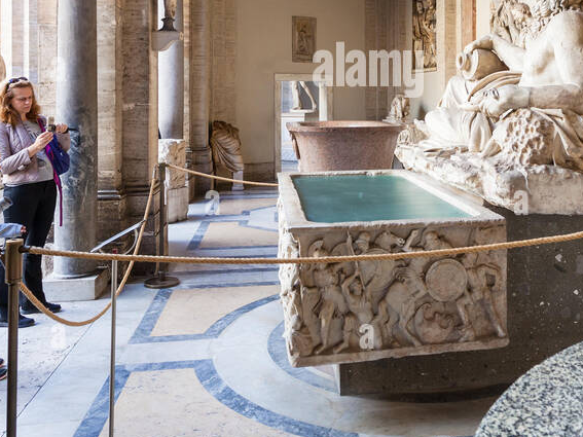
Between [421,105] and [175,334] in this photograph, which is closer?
[175,334]

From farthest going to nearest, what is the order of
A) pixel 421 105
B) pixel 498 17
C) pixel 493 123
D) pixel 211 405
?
pixel 421 105 → pixel 498 17 → pixel 493 123 → pixel 211 405

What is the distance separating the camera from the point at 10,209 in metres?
4.92

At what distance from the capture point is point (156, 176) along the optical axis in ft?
20.3

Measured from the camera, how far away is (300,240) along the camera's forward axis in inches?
127

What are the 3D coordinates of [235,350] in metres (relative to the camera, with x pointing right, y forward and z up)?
(-0.34, 4.50, -0.83)

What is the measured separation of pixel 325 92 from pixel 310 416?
13.6 metres

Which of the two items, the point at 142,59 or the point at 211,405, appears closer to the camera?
the point at 211,405

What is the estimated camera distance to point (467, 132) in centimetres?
494

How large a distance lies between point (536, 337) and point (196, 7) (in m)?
10.7

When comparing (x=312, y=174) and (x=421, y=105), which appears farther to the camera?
(x=421, y=105)

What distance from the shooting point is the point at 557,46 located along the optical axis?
4104mm

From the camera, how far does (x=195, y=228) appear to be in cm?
875

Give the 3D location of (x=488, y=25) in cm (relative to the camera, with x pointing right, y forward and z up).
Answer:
(371, 1143, 362)

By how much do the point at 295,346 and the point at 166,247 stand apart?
3393mm

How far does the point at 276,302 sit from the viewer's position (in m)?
5.51

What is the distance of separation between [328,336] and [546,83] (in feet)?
7.65

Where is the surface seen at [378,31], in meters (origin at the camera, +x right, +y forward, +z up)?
(2.35, 16.67, 5.02)

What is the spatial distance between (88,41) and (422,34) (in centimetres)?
1082

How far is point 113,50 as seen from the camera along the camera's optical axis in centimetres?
648

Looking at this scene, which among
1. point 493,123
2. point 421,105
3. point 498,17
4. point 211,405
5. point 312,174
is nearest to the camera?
point 211,405

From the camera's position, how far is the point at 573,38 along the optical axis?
4.03 metres

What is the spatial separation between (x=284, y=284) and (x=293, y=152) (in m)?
13.1
